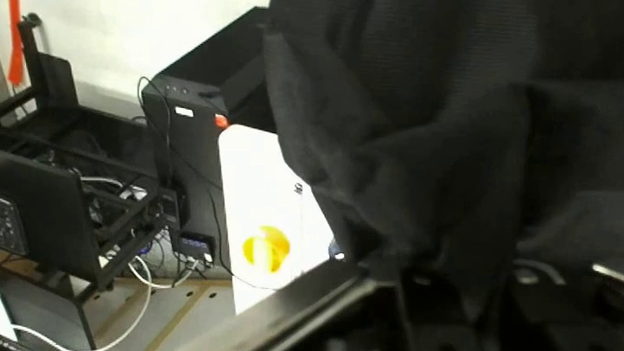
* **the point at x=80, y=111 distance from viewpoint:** 2.12m.
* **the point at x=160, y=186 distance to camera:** 1.50m.
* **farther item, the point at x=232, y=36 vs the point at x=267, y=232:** The point at x=232, y=36.
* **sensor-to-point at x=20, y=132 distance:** 2.00m.
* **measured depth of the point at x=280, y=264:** 1.21m.
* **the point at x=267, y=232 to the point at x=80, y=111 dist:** 1.21m.
